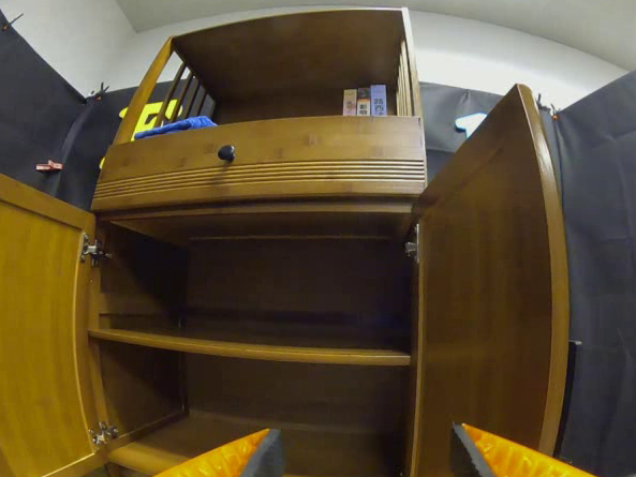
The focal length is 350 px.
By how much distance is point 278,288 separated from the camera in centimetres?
81.2

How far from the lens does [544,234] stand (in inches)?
5.92

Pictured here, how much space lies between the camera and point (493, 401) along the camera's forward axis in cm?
18.2

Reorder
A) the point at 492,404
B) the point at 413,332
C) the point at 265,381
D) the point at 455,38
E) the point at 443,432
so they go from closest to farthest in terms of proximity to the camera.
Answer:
the point at 492,404, the point at 443,432, the point at 413,332, the point at 265,381, the point at 455,38

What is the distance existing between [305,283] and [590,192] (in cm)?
98.9

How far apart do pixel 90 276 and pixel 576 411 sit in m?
1.344

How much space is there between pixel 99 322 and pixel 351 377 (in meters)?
0.564

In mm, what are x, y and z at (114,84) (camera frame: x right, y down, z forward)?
(-942, -816, 1218)

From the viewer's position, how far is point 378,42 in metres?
0.738

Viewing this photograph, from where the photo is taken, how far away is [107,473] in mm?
428

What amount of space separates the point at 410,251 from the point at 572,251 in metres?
0.868

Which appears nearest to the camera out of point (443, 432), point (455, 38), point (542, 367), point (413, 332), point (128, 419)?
point (542, 367)

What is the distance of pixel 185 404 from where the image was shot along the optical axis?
747mm

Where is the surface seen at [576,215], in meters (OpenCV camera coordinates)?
(0.876, -0.117, 0.937)

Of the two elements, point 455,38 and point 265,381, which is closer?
point 265,381

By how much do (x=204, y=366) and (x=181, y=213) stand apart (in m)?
0.484

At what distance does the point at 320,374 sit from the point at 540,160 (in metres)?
0.727

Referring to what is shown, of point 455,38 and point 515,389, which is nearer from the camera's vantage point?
point 515,389

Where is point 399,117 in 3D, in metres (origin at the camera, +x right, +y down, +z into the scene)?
(0.120, -0.216, 0.493)

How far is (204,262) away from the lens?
0.858m

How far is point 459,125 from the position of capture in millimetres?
1141

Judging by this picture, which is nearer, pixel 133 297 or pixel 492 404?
pixel 492 404

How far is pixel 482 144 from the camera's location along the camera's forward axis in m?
0.231
